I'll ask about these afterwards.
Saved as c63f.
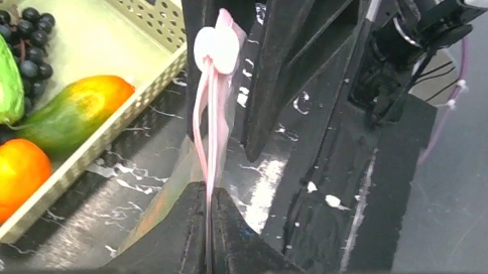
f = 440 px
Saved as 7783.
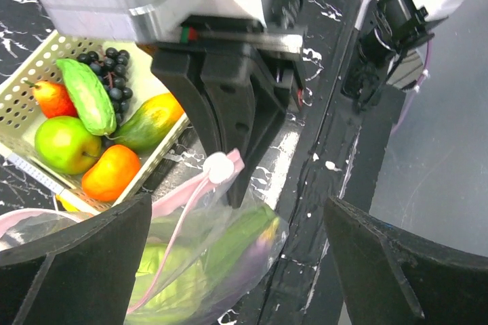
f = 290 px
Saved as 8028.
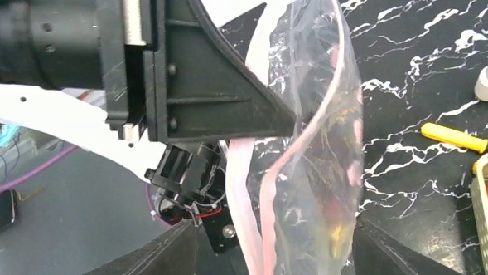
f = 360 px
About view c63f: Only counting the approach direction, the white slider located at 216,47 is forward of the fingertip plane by 43 mm.
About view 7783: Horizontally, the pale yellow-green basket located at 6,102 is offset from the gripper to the left.
